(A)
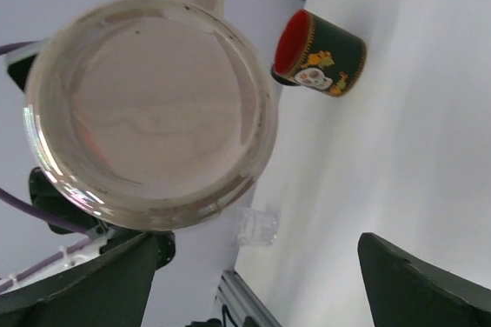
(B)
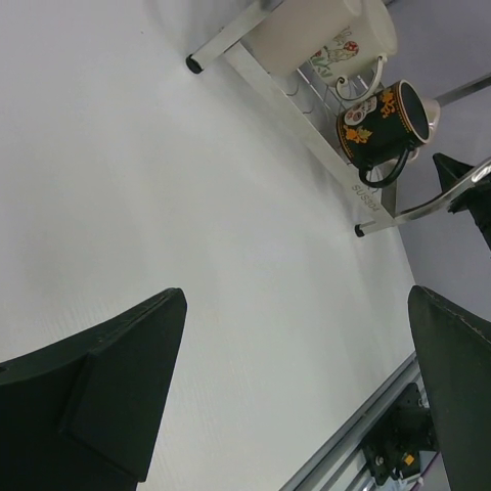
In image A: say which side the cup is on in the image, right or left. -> right
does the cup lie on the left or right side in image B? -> right
